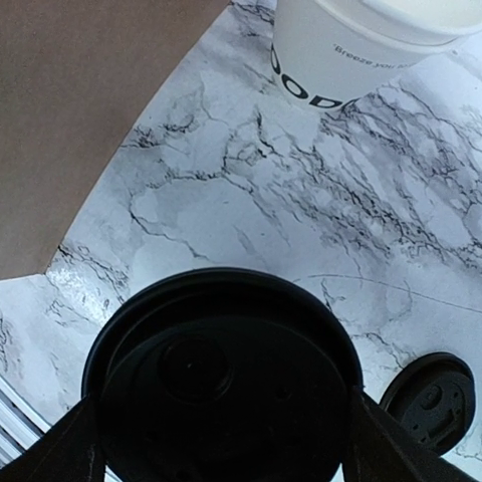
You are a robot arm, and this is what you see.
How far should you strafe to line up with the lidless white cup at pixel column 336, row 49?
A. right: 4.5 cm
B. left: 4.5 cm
A.
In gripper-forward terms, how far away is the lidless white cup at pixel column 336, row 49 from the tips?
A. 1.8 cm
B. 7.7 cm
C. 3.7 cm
B.
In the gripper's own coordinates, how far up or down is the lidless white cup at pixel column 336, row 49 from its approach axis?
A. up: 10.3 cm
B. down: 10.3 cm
A.
